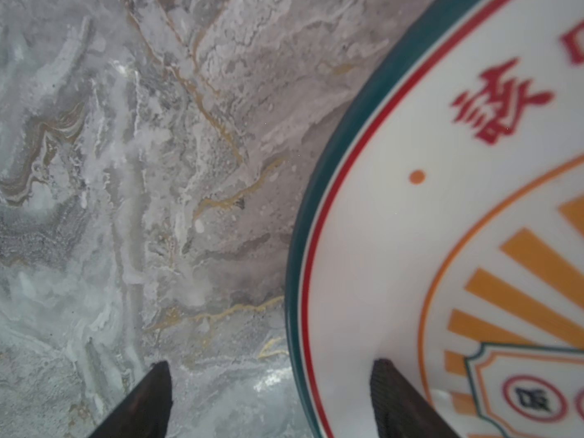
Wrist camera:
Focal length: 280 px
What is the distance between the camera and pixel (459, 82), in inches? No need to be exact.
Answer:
3
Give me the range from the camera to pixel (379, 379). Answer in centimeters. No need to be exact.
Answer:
9
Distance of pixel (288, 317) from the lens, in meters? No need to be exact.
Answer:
0.10
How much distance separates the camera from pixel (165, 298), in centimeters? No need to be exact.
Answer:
12
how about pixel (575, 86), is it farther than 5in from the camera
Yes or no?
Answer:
No
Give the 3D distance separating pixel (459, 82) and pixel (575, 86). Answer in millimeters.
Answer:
22
